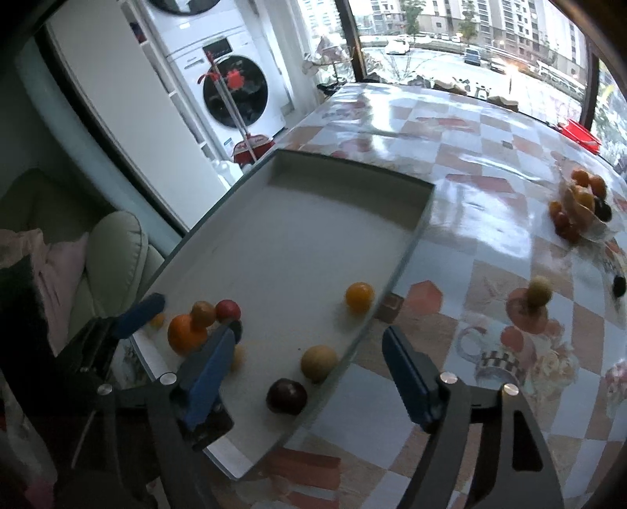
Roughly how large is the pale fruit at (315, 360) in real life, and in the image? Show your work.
Physical span ≈ 2.2 cm
Edges: (305, 351), (330, 373)
Span in pixels = √((330 - 305)² + (373 - 351)²) = 33 px
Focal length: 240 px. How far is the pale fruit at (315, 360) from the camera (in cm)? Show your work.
Distance from the camera = focal length × physical span / span in pixels = 240 × 2.2 / 33 = 16.0 cm
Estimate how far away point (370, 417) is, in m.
0.144
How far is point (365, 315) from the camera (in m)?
0.184
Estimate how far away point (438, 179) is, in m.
0.241
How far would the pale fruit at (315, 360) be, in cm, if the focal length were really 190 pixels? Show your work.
Distance from the camera = focal length × physical span / span in pixels = 190 × 2.2 / 33 = 12.7 cm
